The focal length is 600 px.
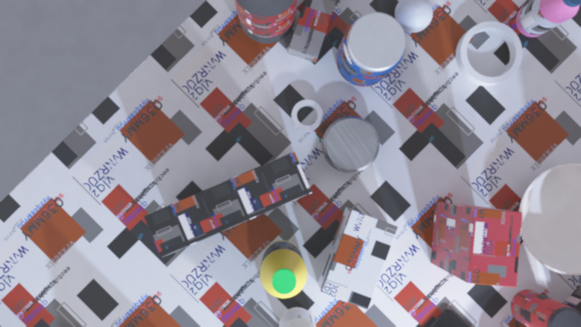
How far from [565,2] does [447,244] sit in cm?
36.7

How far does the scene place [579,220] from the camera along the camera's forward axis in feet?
3.072

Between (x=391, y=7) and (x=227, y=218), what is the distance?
433 mm

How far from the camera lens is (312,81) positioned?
0.935 metres

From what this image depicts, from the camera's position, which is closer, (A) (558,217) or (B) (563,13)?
(B) (563,13)

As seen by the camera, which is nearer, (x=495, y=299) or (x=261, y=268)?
(x=261, y=268)

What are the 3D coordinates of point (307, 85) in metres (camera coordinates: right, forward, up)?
(0.026, 0.935, 0.120)

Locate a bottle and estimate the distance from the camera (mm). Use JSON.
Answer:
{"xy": [283, 269], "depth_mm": 738}

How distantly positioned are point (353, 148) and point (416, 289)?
24.1 cm

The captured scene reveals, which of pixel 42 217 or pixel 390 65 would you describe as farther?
pixel 42 217

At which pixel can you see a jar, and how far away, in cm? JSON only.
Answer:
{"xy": [371, 48], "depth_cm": 80.9}

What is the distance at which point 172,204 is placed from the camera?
76.0 centimetres

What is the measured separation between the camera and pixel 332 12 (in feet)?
3.080

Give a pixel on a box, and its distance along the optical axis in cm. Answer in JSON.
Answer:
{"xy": [227, 204], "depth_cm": 76.2}

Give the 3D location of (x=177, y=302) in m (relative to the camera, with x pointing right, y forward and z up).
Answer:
(-0.172, 0.922, -0.213)

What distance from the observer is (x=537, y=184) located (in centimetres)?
91.5

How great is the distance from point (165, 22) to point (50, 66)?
1.113 ft

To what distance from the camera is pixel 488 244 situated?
0.754m

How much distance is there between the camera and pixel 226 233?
36.48 inches

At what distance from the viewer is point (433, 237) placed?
36.56 inches
